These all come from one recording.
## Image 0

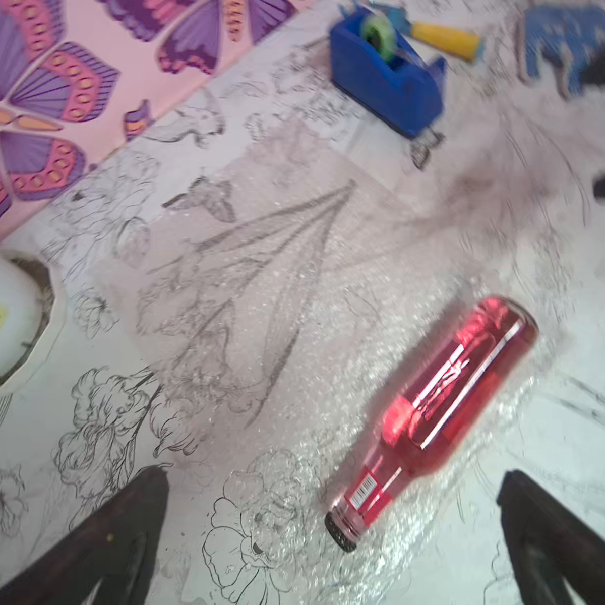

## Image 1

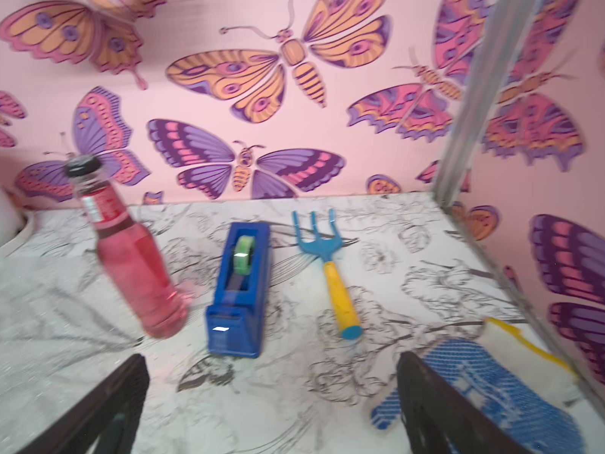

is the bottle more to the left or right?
left

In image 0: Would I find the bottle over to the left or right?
right

